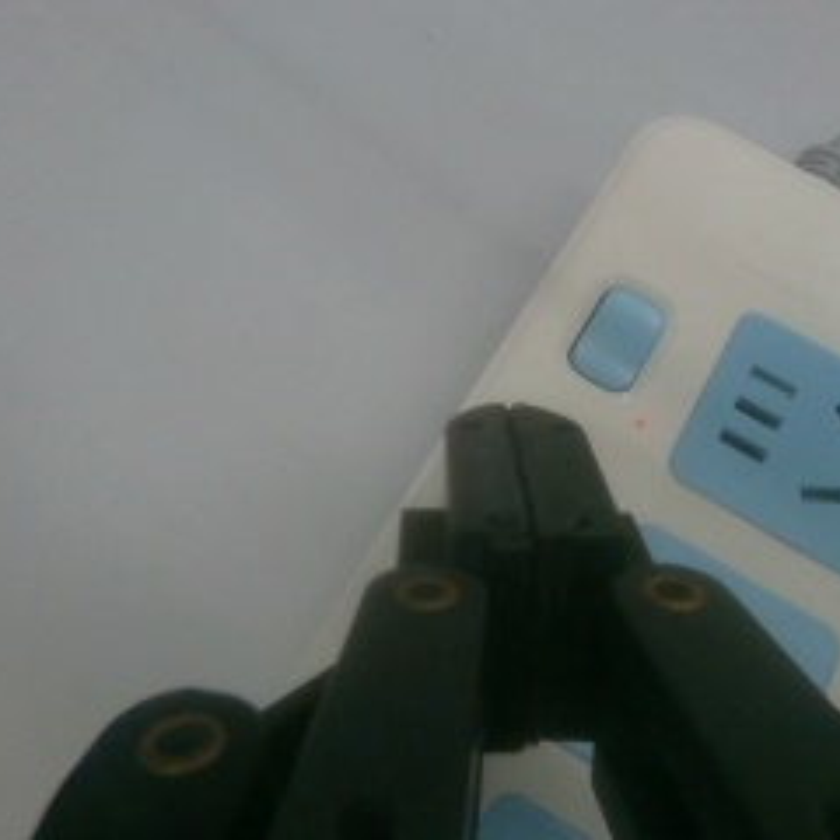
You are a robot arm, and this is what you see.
Input: Edge to edge, how wide is the pale blue rocker switch? [cm]
Output: 1.1 centimeters
Input: Estimate the camera's range to the pale blue rocker switch. [cm]
Output: 12.4 centimeters
Input: What's the distance from my viewpoint to the white power strip? [cm]
Output: 12.5 centimeters
